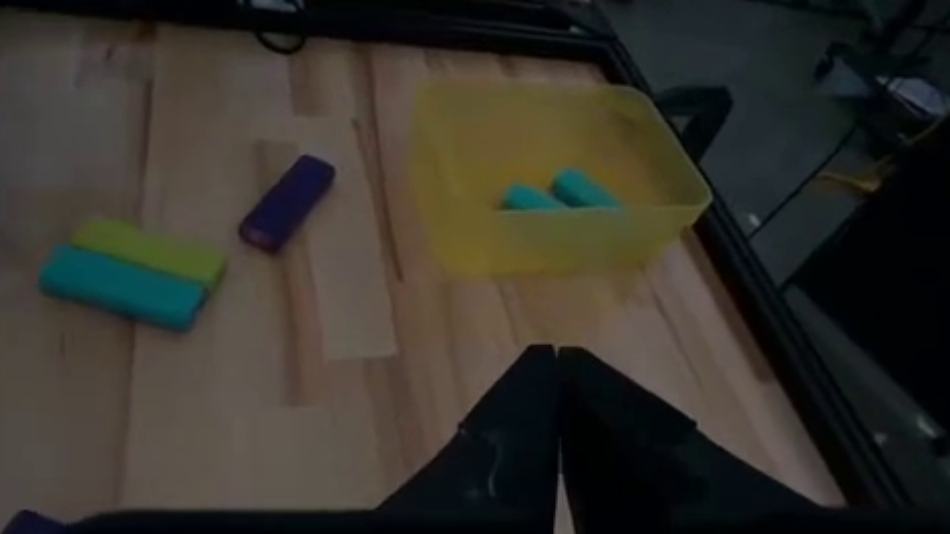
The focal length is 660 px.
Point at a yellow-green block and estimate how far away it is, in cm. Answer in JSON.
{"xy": [164, 252], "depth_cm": 34.8}
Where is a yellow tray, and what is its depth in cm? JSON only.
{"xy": [500, 131], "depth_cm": 48.9}
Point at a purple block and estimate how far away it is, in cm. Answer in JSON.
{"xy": [284, 206], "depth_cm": 39.5}
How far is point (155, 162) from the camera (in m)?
0.406
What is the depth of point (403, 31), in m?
0.554
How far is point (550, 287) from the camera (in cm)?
43.2
